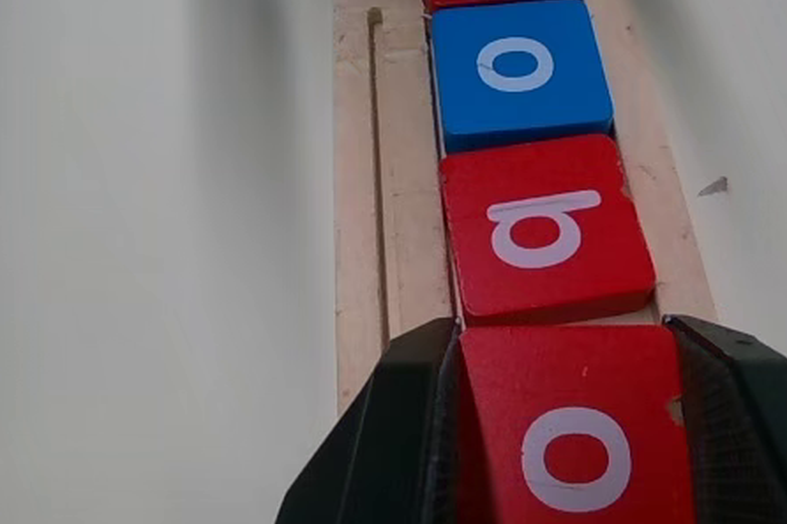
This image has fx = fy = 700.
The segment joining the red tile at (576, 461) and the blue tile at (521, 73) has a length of 7 cm.
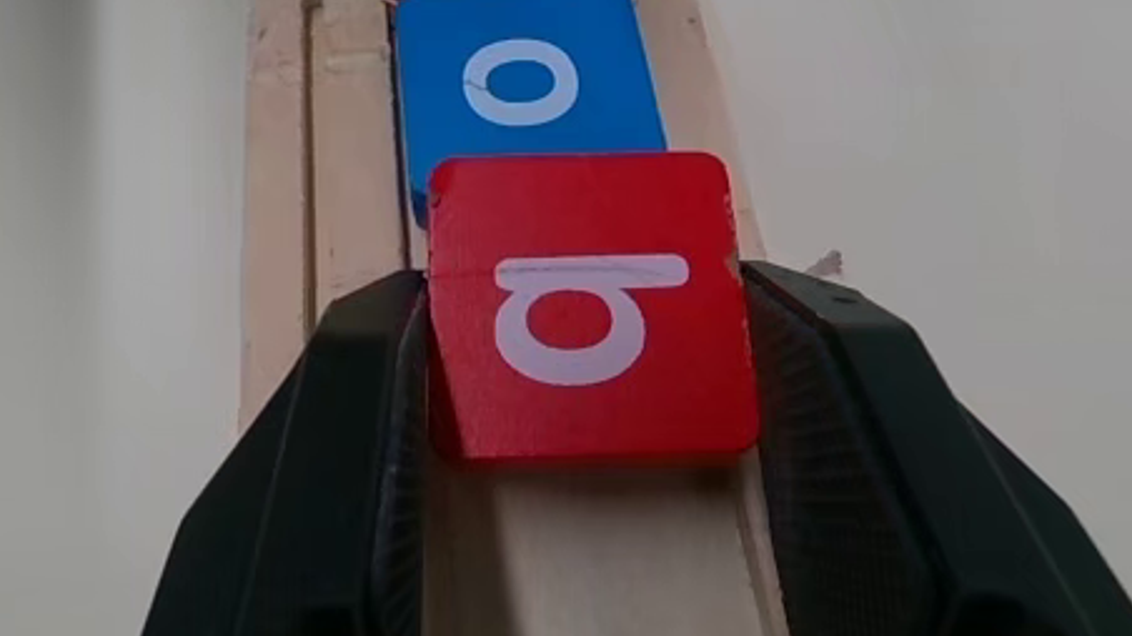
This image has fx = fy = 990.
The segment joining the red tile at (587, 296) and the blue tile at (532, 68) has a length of 4 cm.
